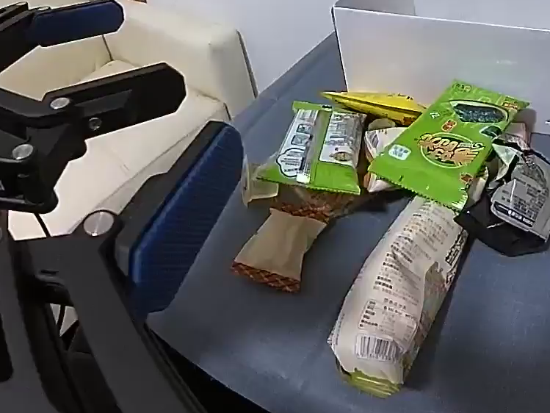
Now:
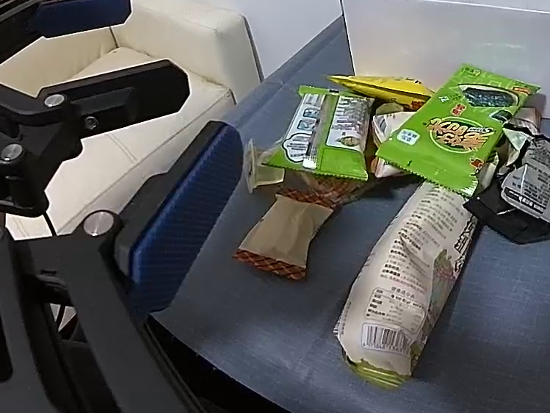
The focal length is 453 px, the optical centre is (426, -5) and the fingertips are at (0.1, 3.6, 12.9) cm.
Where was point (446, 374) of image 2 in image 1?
[439, 383]
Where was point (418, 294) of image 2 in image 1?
[410, 306]
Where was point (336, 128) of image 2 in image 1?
[329, 144]
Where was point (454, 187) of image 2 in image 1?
[445, 202]
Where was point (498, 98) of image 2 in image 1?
[488, 114]
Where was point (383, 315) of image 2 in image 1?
[376, 326]
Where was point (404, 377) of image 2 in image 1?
[397, 386]
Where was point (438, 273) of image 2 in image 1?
[430, 285]
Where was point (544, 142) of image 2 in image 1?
[533, 157]
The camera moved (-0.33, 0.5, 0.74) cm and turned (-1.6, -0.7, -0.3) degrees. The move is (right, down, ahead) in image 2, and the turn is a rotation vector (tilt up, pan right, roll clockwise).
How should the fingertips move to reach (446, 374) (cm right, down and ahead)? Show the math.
Same point in image 1: (439, 383)
Lens distortion: too large to triangulate
Depth: about 20.9 cm
Right of the camera: about 1.3 cm
Down from the camera: about 23.7 cm
From the fingertips = (right, down, depth) - fingertips = (1.3, 23.7, 20.9) - (0.1, 3.6, 12.9) = (1.2, 20.1, 8.0) cm
If I closed now, would that point be between the fingertips? no
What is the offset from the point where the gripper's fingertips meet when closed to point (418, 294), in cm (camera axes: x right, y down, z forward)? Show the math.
Same point in image 1: (410, 306)
Lens distortion: too large to triangulate
Depth: about 23.1 cm
Right of the camera: about -0.5 cm
Down from the camera: about 18.1 cm
From the fingertips = (right, down, depth) - fingertips = (-0.5, 18.1, 23.1) - (0.1, 3.6, 12.9) = (-0.6, 14.5, 10.2) cm
If I closed now, would that point be between the fingertips? no
